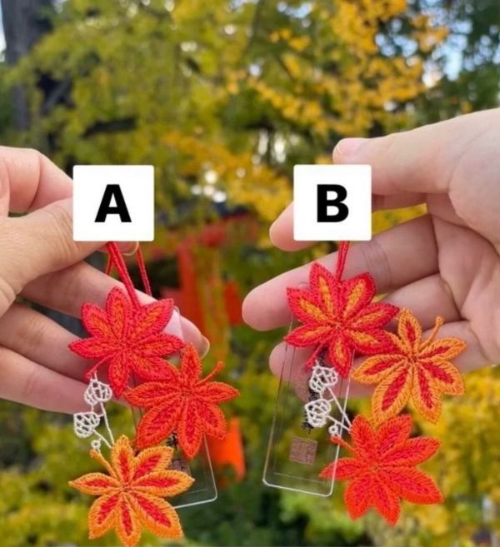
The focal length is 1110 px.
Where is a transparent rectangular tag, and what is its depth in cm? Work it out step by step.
Pixel: (306, 425)
Endpoints: (296, 490), (319, 357)
Size in the image = √((319 − 296)² + (490 − 357)²) = 135 px
Real size ≈ 4.4 cm
Distance from the camera = focal length × real size ÷ size in the image = 1110 × 4.4 ÷ 135 = 36.2 cm
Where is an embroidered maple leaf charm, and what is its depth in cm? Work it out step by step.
Pixel: (384, 468)
Endpoints: (321, 472), (430, 477)
Size in the image = √((430 − 321)² + (477 − 472)²) = 109 px
Real size ≈ 3.4 cm
Distance from the camera = focal length × real size ÷ size in the image = 1110 × 3.4 ÷ 109 = 34.6 cm
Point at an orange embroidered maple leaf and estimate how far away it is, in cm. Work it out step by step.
Pixel: (133, 493)
Endpoints: (71, 485), (192, 481)
Size in the image = √((192 − 71)² + (485 − 481)²) = 121 px
Real size ≈ 3.7 cm
Distance from the camera = focal length × real size ÷ size in the image = 1110 × 3.7 ÷ 121 = 33.9 cm
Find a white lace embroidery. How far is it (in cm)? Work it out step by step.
Pixel: (326, 401)
Endpoints: (317, 360), (332, 435)
Size in the image = √((332 − 317)² + (435 − 360)²) = 76 px
Real size ≈ 2.4 cm
Distance from the camera = focal length × real size ÷ size in the image = 1110 × 2.4 ÷ 76 = 35.1 cm
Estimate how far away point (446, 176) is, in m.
0.348
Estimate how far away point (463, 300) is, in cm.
37.0
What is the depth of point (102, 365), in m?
0.361
